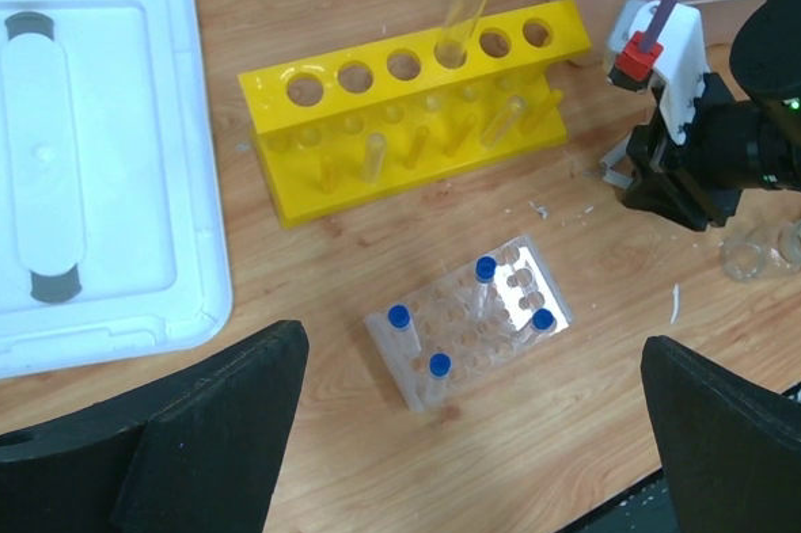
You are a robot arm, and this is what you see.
the yellow tube rack at (368, 95) len	9 in.
estimated 3D distance, the white lid at (53, 185) to the yellow tube rack at (368, 95)	9 in.
